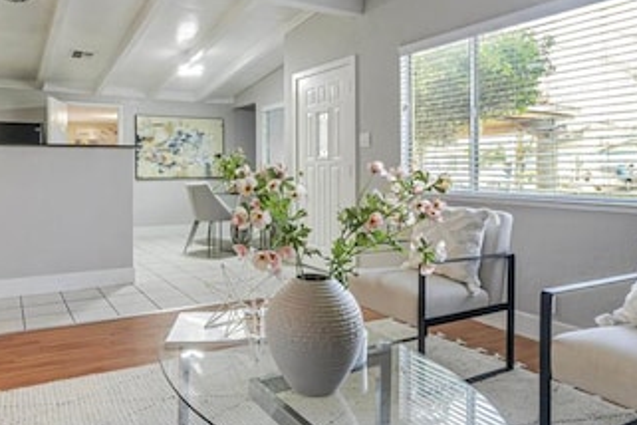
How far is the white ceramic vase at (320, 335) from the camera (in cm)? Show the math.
Opposite edges: (315, 273), (315, 397)
Physical span ~ 33.8 cm
Apparent span = 397 - 273 = 124 px
Focal length ~ 530 px
Distance = focal length * physical span / apparent span = 530 * 33.8 / 124 = 144.5 cm
